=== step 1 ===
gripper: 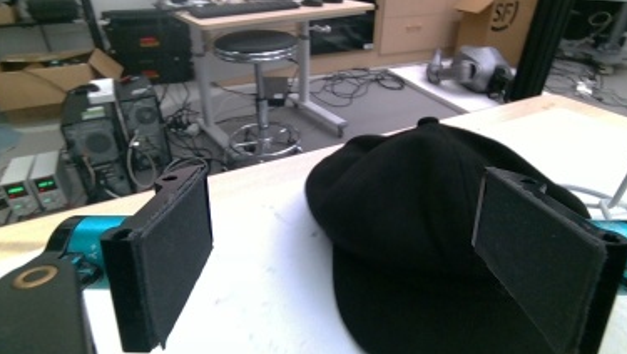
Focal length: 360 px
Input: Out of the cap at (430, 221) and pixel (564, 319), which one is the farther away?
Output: The cap at (430, 221)
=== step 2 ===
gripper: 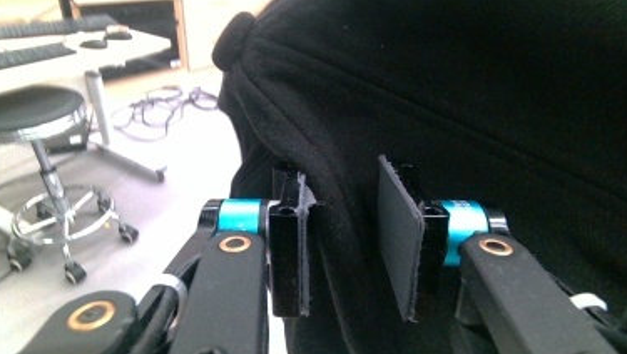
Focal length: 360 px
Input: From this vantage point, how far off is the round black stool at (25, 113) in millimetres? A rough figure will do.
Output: Approx. 995 millimetres
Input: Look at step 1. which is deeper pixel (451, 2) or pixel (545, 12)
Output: Pixel (451, 2)
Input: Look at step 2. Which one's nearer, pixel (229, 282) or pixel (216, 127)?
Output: Pixel (229, 282)
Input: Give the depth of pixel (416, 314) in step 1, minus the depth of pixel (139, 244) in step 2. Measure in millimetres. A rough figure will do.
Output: -1124 millimetres
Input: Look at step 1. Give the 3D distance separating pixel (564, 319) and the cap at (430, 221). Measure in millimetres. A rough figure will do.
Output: Approx. 176 millimetres
